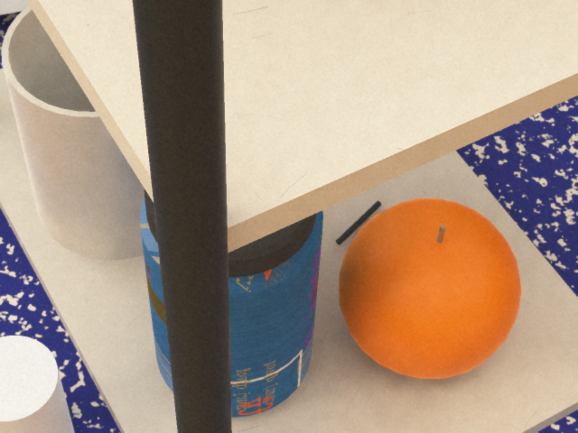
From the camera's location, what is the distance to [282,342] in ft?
1.646

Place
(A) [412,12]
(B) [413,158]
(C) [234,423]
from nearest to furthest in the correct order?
(B) [413,158] < (A) [412,12] < (C) [234,423]

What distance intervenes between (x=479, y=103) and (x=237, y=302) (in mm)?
175

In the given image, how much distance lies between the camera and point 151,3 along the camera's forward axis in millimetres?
214

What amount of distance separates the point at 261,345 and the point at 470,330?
0.091 meters

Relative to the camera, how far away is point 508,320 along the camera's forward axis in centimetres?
52.6

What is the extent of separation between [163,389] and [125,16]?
10.34 inches

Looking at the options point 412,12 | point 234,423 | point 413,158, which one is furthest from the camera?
point 234,423

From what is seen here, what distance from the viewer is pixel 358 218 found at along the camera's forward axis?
0.617m

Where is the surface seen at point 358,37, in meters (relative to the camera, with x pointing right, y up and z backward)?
(0.019, 0.049, -0.329)

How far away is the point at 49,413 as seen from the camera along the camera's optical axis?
0.488 metres

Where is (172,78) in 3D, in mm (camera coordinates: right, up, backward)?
(-22, 26, -228)

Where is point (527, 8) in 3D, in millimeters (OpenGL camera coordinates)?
(67, 58, -338)

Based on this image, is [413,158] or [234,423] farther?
[234,423]

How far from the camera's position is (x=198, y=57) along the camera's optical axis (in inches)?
8.86

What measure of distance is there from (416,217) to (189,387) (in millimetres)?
218

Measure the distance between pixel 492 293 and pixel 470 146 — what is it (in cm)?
16.3

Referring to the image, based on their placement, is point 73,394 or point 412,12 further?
point 73,394

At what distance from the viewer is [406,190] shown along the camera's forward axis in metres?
0.628

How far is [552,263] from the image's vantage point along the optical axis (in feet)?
2.023

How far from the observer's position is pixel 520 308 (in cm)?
58.7

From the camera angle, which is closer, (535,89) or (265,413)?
(535,89)

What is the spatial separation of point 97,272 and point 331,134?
0.307 meters
